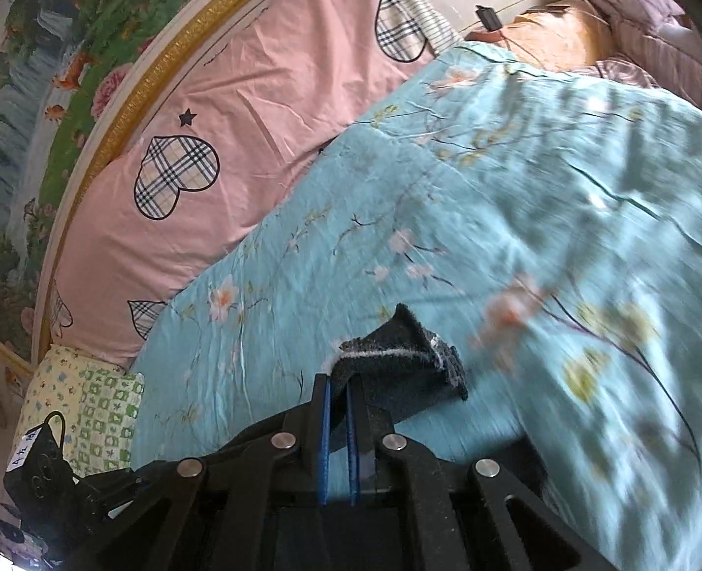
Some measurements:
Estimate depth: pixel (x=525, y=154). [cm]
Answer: 21.5 cm.
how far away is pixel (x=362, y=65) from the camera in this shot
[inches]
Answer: 18.1 in.
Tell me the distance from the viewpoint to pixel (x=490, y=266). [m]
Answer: 0.202 m.
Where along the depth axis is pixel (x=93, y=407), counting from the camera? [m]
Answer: 0.546 m.
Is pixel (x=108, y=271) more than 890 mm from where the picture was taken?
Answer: No.
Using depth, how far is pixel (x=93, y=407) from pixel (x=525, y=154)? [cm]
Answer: 100.6 cm.
